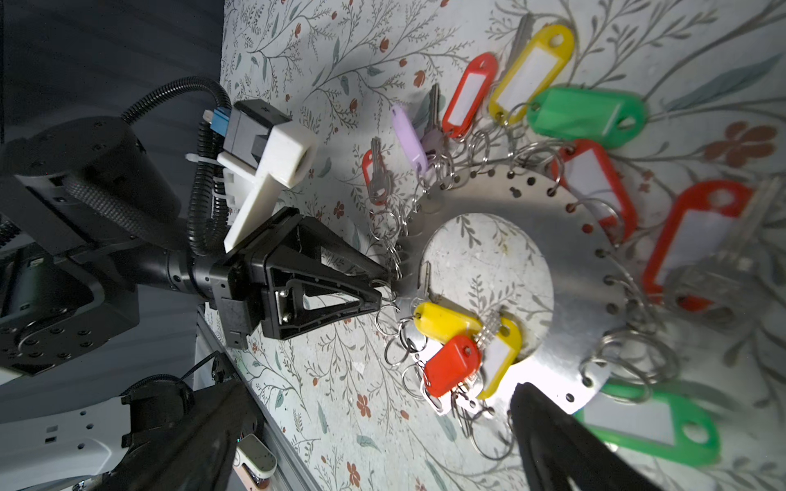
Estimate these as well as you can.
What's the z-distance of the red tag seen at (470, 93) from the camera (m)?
0.172 meters
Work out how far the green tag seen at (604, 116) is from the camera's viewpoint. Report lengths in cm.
12.6 centimeters
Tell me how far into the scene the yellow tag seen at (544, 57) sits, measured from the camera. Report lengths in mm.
145 millimeters
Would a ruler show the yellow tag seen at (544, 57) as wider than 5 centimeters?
No
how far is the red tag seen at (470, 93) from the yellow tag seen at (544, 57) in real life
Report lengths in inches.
1.6 inches
